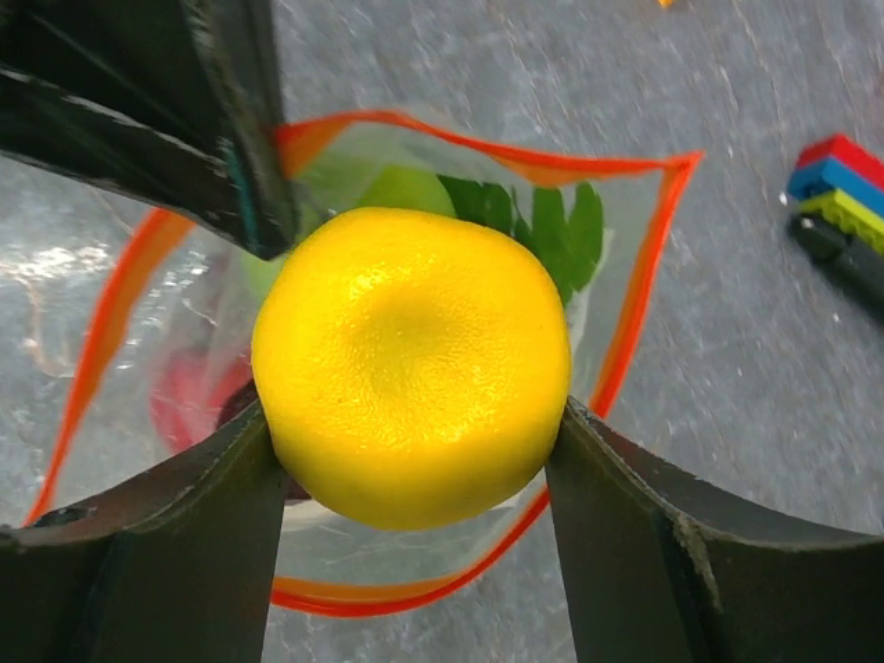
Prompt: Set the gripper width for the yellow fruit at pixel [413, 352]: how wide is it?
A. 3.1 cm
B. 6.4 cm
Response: B. 6.4 cm

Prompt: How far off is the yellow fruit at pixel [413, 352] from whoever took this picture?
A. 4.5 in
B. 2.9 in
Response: A. 4.5 in

